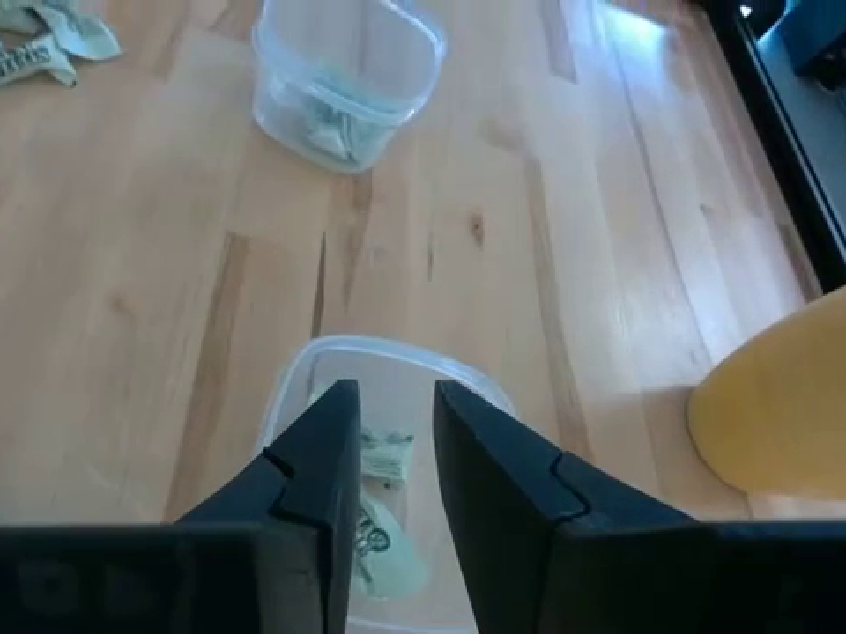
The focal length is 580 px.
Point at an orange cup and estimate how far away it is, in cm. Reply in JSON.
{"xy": [806, 405], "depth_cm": 23.0}
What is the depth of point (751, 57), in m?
0.505
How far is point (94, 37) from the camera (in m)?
0.275
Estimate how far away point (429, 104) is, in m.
0.345
